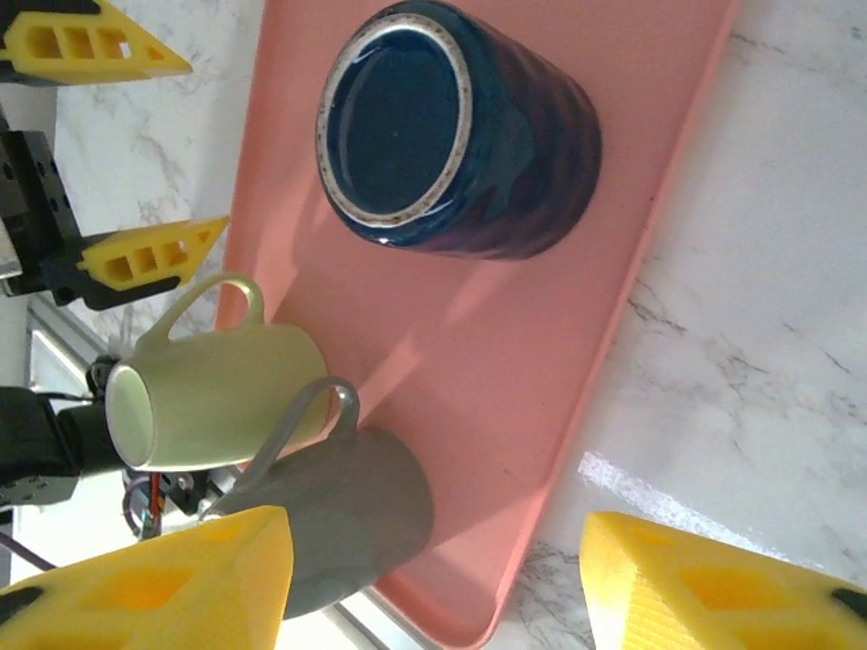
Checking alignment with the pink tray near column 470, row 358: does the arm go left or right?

right

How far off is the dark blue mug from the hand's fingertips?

~0.118 m

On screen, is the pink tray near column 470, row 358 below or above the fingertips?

above

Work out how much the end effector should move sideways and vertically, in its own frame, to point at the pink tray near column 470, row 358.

0.017 m to the right, 0.054 m down

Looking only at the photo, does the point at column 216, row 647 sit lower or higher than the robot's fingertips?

lower

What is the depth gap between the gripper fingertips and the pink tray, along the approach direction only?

~0.170 m

